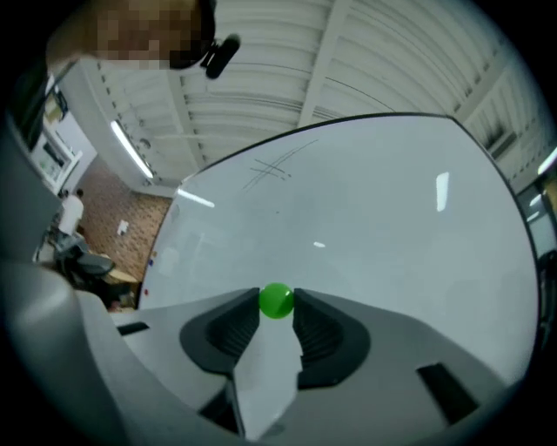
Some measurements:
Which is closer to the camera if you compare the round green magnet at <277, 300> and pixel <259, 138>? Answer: the round green magnet at <277, 300>
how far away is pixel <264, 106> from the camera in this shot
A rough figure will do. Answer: about 122 centimeters
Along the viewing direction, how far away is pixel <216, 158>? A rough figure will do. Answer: about 202 centimeters
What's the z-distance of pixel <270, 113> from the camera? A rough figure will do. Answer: about 129 centimeters
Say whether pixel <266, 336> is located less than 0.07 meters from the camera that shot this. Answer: no
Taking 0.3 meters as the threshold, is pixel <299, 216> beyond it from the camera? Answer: no
